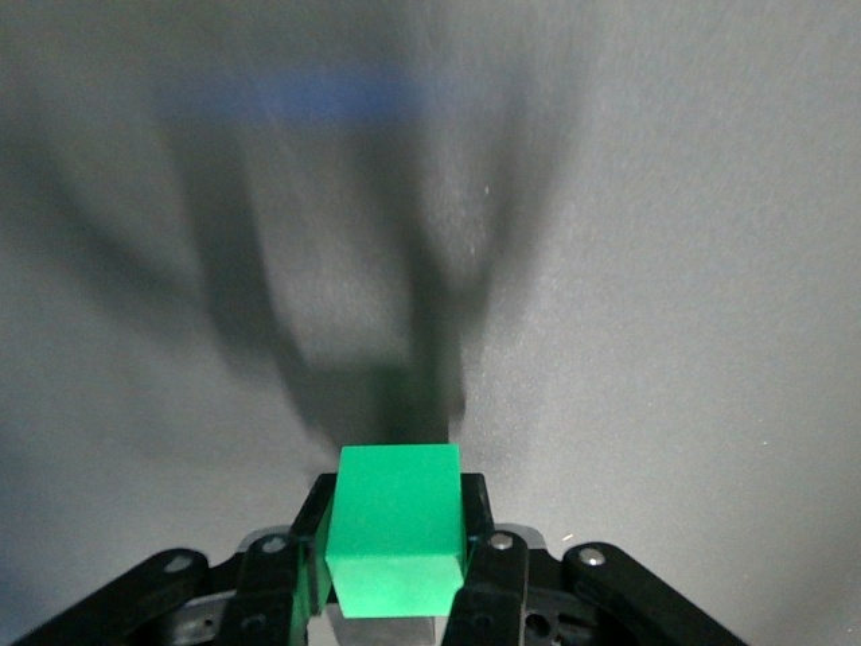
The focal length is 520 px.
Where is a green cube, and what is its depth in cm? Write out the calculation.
Location: (396, 548)
Opposite edges: (393, 445), (396, 615)
Apparent size = √((396 - 393)² + (615 - 445)²) = 170 px
Physical size ≈ 4.4 cm
Depth = focal length · physical size / apparent size = 520 · 4.4 / 170 = 13.5 cm
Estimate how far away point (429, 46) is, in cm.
10.3
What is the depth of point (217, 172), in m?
0.117
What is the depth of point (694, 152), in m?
0.117
